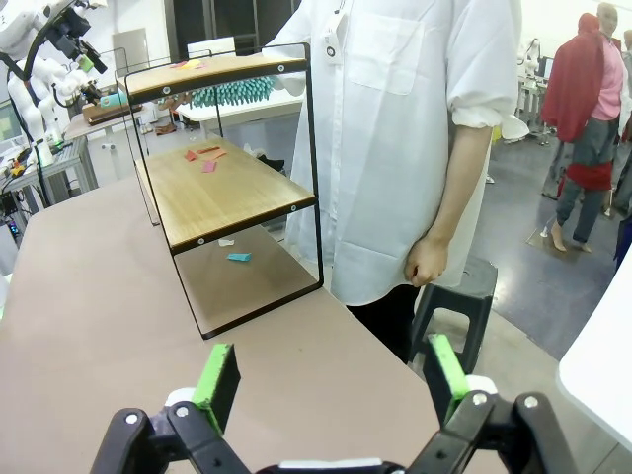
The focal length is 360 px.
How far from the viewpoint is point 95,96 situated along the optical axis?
1.96 m

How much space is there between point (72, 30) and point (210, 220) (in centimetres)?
58.5

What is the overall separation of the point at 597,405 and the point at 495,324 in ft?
4.05

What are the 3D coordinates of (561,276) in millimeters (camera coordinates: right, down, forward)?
(1406, 172, 1701)

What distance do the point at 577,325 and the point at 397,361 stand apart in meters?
1.53

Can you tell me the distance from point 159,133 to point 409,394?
5.60m

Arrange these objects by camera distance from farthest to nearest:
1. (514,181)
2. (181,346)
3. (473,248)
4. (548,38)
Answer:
1. (548,38)
2. (514,181)
3. (473,248)
4. (181,346)

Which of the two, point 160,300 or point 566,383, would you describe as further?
point 160,300

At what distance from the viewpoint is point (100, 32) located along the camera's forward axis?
187.12 inches

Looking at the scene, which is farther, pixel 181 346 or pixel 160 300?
pixel 160 300

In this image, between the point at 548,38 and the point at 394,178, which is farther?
the point at 548,38

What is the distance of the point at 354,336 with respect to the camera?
480 mm

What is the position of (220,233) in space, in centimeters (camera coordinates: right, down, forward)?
(-11.8, -1.5, 42.6)

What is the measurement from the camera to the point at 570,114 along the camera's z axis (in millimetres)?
1490

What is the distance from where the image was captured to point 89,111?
6.785ft

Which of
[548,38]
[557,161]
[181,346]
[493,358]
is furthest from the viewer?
[548,38]

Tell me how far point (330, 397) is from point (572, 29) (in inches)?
190.57

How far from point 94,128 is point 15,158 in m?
0.82

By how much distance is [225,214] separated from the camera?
45.3 cm

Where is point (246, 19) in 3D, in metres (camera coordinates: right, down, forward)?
(-1.569, -5.082, 6.743)

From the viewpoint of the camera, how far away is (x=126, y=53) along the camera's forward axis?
5.29 metres

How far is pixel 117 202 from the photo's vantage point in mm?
895

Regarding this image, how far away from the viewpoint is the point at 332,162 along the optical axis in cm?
68.6
